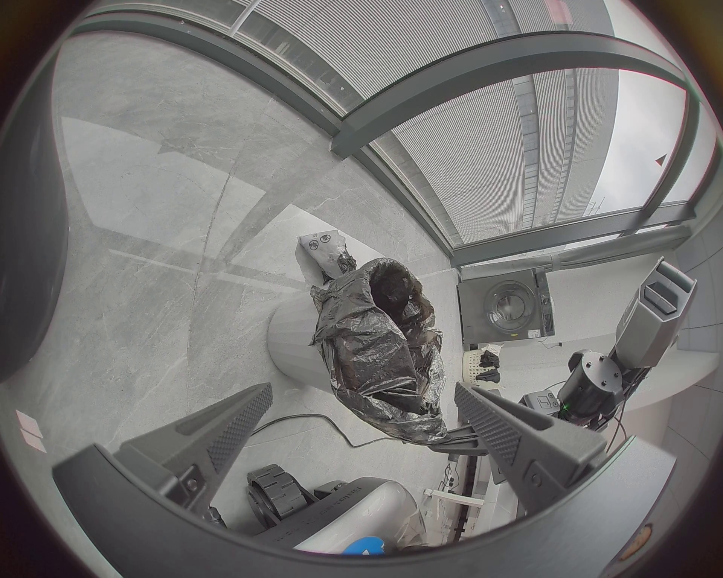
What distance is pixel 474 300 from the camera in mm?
1588

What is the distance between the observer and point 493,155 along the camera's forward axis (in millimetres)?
766

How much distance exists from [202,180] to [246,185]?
97 millimetres

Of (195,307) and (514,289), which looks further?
(514,289)

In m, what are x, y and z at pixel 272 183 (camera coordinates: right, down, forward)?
(-0.217, -0.254, 0.410)

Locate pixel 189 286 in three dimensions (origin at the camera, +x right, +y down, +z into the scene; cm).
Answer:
(-28.4, -0.4, 25.5)

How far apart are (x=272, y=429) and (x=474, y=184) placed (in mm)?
1368

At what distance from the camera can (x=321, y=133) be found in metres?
0.577

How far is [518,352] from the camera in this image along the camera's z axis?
1688 mm

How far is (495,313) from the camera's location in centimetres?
146.6

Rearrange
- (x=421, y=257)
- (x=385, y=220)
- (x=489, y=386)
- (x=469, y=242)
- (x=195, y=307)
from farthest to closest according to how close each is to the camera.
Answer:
1. (x=469, y=242)
2. (x=489, y=386)
3. (x=421, y=257)
4. (x=385, y=220)
5. (x=195, y=307)

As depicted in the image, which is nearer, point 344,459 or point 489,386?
point 344,459

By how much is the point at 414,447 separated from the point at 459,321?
116.6 cm

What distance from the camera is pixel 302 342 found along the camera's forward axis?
0.901ft

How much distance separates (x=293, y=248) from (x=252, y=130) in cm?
33.8

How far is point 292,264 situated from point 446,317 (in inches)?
46.90

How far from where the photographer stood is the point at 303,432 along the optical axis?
1.183 ft

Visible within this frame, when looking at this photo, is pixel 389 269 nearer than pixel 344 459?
Yes

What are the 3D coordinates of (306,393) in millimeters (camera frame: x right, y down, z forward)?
(-124, 231, 394)

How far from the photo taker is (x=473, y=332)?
155.8 cm

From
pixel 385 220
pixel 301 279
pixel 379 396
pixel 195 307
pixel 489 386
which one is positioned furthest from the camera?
pixel 489 386

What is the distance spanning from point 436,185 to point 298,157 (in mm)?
812

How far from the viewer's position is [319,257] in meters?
0.449
